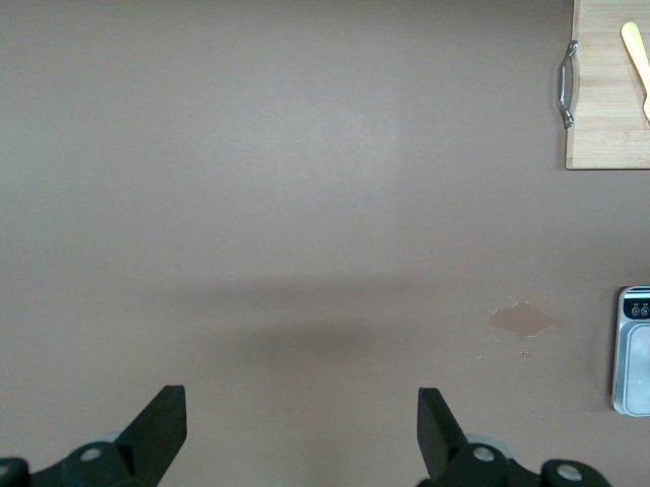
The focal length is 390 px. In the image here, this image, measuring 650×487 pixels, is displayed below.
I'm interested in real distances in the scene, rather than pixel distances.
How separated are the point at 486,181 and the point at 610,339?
12.73 inches

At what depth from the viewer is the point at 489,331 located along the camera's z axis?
1.976ft

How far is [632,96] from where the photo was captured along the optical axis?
564 mm

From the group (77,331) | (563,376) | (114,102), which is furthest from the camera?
(563,376)

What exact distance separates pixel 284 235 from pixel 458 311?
286 millimetres

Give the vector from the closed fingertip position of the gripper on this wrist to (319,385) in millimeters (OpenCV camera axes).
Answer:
(-3, 147, 436)

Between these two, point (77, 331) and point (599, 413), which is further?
point (599, 413)

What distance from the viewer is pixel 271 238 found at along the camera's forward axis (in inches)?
22.49

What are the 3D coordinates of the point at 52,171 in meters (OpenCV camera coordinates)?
(-0.387, -0.107, 0.547)

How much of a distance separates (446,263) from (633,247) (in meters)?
0.292

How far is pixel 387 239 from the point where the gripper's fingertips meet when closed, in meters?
0.432

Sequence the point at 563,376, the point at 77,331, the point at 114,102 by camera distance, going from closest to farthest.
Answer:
the point at 114,102
the point at 77,331
the point at 563,376

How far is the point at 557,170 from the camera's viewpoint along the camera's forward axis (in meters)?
0.578

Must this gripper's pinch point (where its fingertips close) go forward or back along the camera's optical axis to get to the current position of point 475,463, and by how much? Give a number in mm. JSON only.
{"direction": "back", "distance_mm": 64}

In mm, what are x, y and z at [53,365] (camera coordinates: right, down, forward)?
(-408, 175, 579)

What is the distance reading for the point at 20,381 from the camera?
1.903 feet

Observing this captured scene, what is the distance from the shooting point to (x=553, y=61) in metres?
0.559

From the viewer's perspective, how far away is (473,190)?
57.6 centimetres

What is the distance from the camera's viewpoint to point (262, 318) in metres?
0.584

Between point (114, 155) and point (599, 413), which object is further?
point (599, 413)

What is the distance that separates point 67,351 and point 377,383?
0.465 metres

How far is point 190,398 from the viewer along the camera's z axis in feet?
1.949

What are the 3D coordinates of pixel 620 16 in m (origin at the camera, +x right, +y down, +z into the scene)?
(0.411, -0.326, 0.552)

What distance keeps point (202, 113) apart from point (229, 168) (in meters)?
0.084

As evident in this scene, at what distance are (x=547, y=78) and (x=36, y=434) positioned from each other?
92.3 cm

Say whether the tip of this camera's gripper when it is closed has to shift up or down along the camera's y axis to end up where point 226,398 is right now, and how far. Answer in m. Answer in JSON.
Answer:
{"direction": "down", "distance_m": 0.167}

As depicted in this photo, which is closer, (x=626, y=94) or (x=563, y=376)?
(x=626, y=94)
